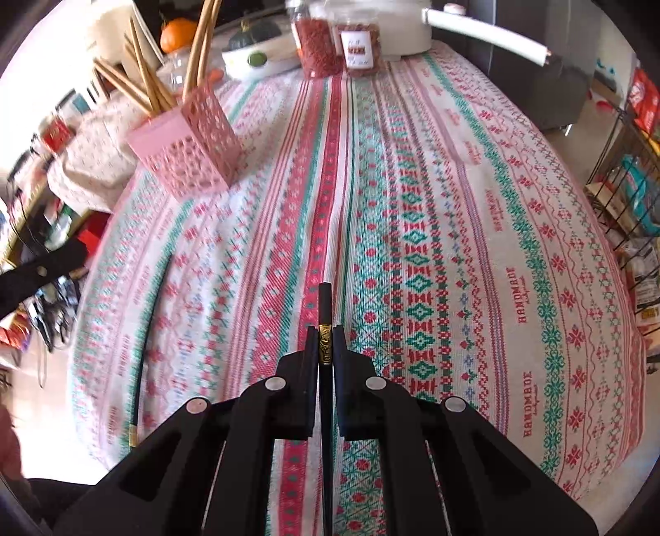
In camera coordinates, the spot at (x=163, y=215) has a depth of 24.4 cm.
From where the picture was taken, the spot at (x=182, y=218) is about 23.4 cm away.
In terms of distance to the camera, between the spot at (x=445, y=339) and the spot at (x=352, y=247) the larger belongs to the spot at (x=352, y=247).
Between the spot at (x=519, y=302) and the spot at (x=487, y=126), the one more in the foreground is the spot at (x=519, y=302).
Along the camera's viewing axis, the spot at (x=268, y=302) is 17.2 cm out.
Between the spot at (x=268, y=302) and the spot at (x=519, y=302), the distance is 17.3 cm.
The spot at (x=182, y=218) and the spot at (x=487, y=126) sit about 35.9 cm from each other.
